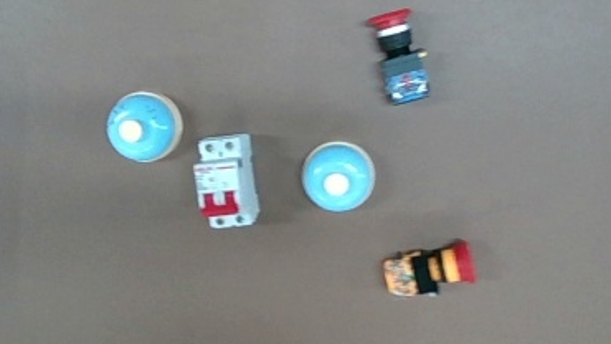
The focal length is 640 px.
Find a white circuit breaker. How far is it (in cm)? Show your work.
Pixel: (225, 181)
Opposite edges: (195, 185), (252, 178)
Span in the image = sqrt((252 - 195)**2 + (185 - 178)**2) = 57 px
Actual span ~ 4.9 cm
Depth = focal length * actual span / span in the image = 640 * 4.9 / 57 = 55.0 cm
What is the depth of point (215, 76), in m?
0.583
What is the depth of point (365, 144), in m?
0.582
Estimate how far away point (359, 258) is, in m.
0.595
